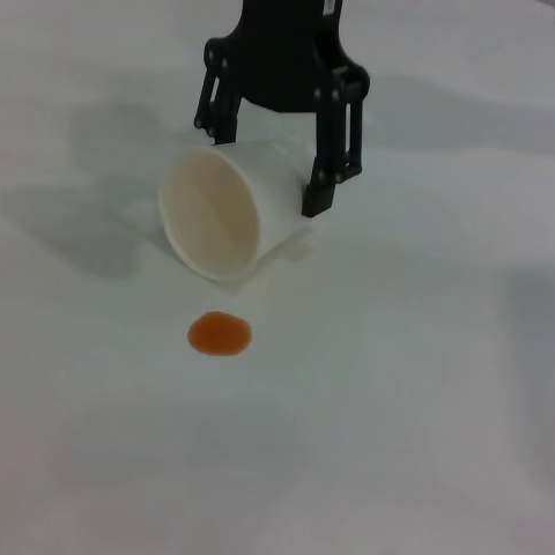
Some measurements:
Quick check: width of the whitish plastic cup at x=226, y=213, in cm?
7.8
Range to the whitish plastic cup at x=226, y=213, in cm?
38.3
